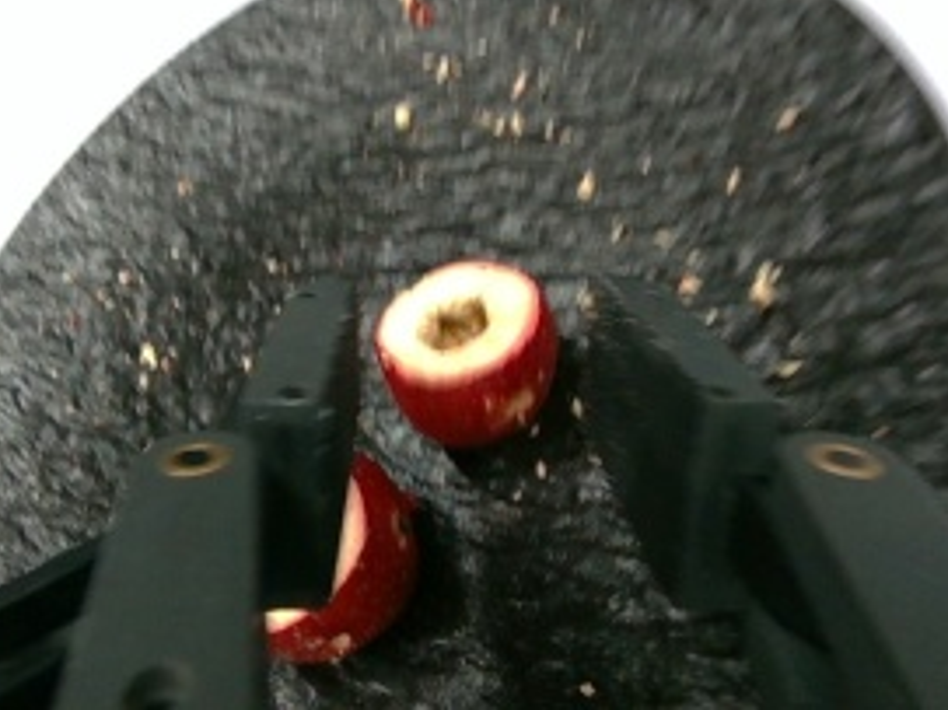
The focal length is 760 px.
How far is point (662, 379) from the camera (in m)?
0.075
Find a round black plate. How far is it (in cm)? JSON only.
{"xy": [676, 131], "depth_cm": 13.4}
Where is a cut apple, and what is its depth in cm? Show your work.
Pixel: (463, 330)
Edge pixels: (438, 272), (503, 434)
Size in the image = √((503 - 438)² + (434 - 272)²) = 175 px
Real size ≈ 2.8 cm
Distance = focal length × real size / size in the image = 760 × 2.8 / 175 = 12.2 cm
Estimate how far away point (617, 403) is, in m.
0.088
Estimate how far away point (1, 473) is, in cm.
16.5
